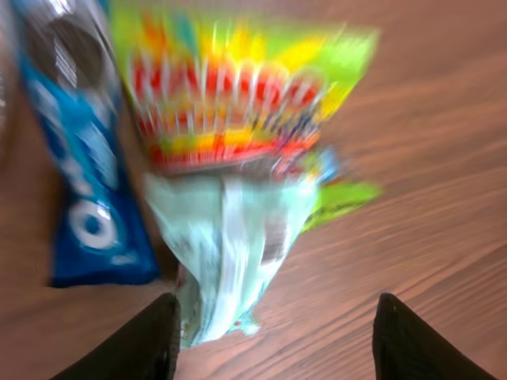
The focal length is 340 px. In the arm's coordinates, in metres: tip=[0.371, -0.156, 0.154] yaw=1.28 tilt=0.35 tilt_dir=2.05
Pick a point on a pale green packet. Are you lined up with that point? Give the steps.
Pale green packet: at (230, 220)
Where the gripper would land: (221, 206)
Offset right in the picture ≈ 0.006 m
Offset up in the picture ≈ -0.009 m
Picture right, in the arm's axes = (cos(yaw), sin(yaw)) = (cos(1.28), sin(1.28)) = (0.287, 0.958)
Picture up, in the arm's axes = (-sin(yaw), cos(yaw)) = (-0.958, 0.287)
Move = offset right × picture right + offset up × picture up = 0.006 × (0.287, 0.958) + (-0.009) × (-0.958, 0.287) = (0.010, 0.003) m
New position = tip + move = (0.371, -0.156) + (0.010, 0.003) = (0.381, -0.153) m
Length of the move = √(0.010² + 0.003²) = 0.010 m
Lined up (within 0.02 m)? 0.010 < 0.02, so yes
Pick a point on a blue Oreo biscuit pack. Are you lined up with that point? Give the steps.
Blue Oreo biscuit pack: at (71, 78)
Where the gripper would land: (221, 206)
Offset right in the picture ≈ -0.076 m
Offset up in the picture ≈ 0.071 m
Picture right, in the arm's axes = (cos(yaw), sin(yaw)) = (cos(1.28), sin(1.28)) = (0.287, 0.958)
Picture up, in the arm's axes = (-sin(yaw), cos(yaw)) = (-0.958, 0.287)
Move = offset right × picture right + offset up × picture up = -0.076 × (0.287, 0.958) + 0.071 × (-0.958, 0.287) = (-0.090, -0.052) m
New position = tip + move = (0.371, -0.156) + (-0.090, -0.052) = (0.281, -0.208) m
Length of the move = √((-0.090)² + (-0.052)²) = 0.104 m
Lined up (within 0.02 m)? 0.104 ≥ 0.02, so no
